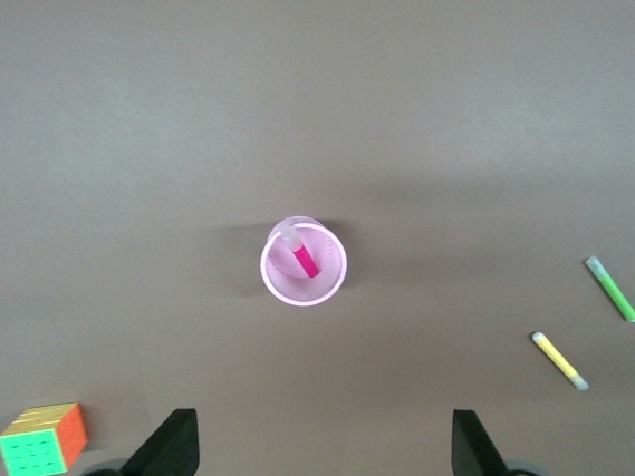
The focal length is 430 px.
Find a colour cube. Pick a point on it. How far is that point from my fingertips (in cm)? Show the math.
Where the fingertips would meet: pixel (326, 435), depth ≈ 16.4 cm
Colour cube: pixel (41, 440), depth ≈ 49.8 cm
Forward = object depth - fingertip depth = 49.8 - 16.4 = 33.4 cm
Right of the fingertips ≈ -35.2 cm
Down from the fingertips ≈ 13.4 cm
Straight-line distance = √(forward² + right² + down²) = √(33.4² + (-35.2)² + 13.4²) = 50.3 cm
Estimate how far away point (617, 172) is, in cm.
60.2
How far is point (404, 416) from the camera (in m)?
0.638
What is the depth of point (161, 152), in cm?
49.7
